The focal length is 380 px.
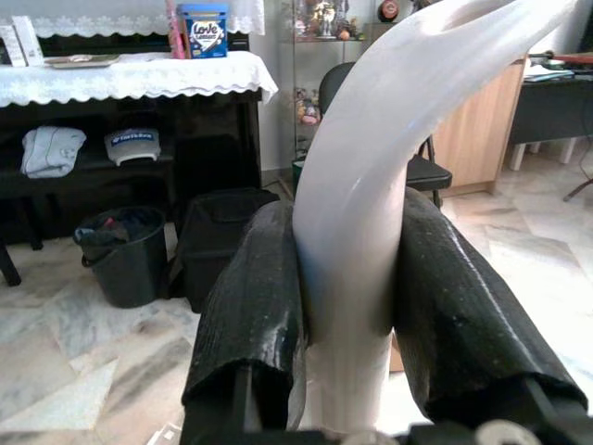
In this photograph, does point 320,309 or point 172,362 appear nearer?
point 320,309

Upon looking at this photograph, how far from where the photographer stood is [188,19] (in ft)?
3.957

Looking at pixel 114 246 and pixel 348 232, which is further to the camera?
pixel 114 246

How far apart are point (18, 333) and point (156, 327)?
1.346ft

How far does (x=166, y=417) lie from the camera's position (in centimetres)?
89.6

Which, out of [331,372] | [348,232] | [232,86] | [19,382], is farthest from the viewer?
[232,86]

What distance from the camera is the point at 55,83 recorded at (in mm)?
1156

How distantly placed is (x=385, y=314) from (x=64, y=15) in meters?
1.598

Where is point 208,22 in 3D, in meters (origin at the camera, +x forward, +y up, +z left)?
(1.227, 0.639, 0.287)

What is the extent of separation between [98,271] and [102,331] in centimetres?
18.1

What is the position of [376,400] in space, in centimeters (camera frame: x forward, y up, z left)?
(10.3, -5.0, -2.2)

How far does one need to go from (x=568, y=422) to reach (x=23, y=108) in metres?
1.471

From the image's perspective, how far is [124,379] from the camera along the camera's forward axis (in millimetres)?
983

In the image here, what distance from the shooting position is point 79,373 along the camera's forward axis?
1001 millimetres

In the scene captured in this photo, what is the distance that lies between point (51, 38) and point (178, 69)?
47.9cm

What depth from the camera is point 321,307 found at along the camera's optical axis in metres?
0.074

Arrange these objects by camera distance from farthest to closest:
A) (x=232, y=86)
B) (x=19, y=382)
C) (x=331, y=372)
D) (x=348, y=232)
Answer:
(x=232, y=86) > (x=19, y=382) > (x=331, y=372) > (x=348, y=232)

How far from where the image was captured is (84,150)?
1.266m

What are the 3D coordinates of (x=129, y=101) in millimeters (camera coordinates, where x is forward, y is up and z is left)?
(1235, 383, 552)

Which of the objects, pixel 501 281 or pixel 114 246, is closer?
pixel 501 281

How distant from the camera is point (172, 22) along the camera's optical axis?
121.1 cm

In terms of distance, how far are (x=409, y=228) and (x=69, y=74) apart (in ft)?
4.525

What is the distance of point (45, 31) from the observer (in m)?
1.273
